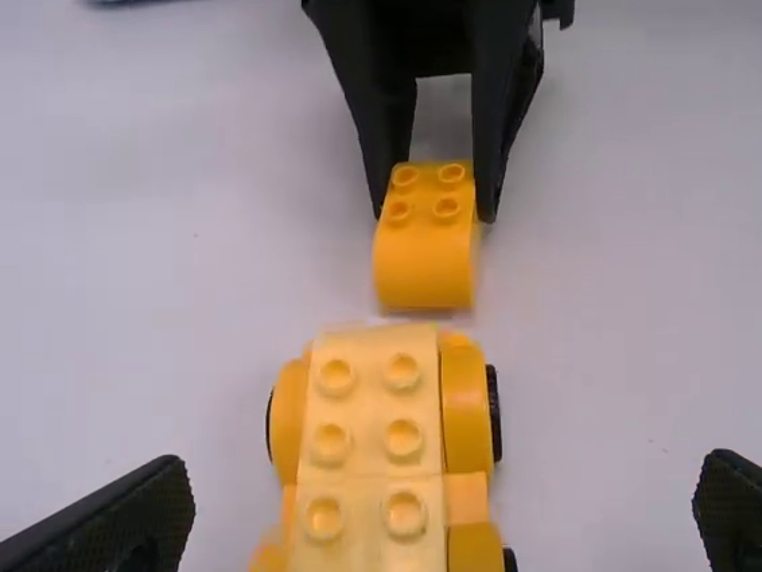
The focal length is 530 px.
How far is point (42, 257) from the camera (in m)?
0.216
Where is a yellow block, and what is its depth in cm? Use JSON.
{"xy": [426, 240], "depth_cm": 16.9}
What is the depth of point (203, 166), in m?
0.243
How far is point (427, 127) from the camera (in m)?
0.248
